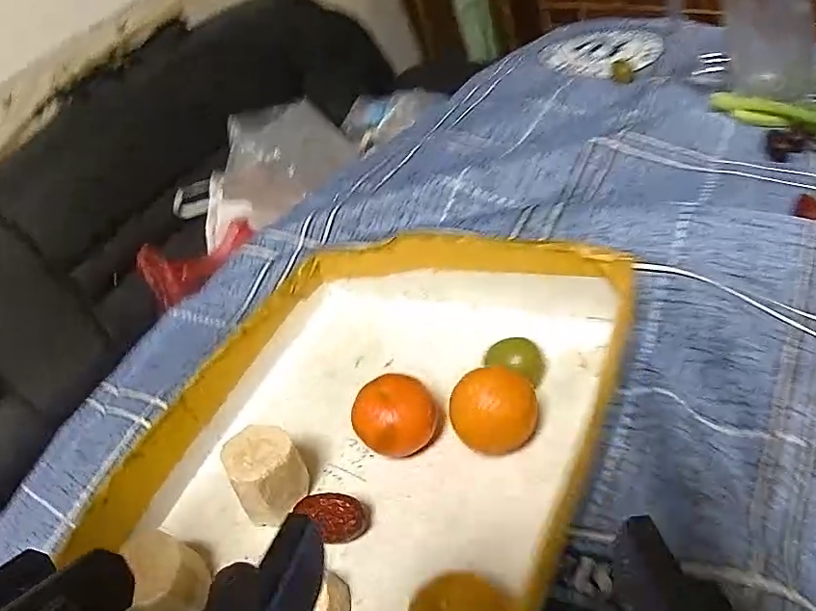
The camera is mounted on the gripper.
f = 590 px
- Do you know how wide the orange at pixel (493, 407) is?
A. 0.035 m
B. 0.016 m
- A
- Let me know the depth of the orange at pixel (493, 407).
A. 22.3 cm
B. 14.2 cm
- A
